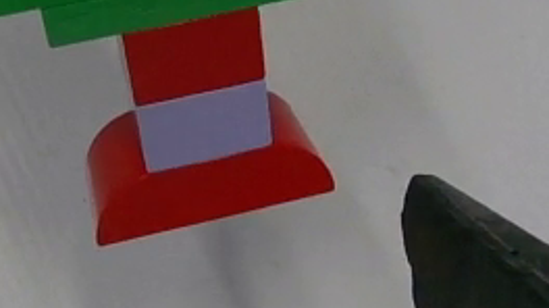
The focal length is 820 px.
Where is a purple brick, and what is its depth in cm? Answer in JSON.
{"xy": [202, 125], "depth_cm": 18.9}
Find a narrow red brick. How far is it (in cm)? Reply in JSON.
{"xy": [192, 55], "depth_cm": 18.0}
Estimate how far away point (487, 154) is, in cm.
35.5
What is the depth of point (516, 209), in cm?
35.1
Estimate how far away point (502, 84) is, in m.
0.364
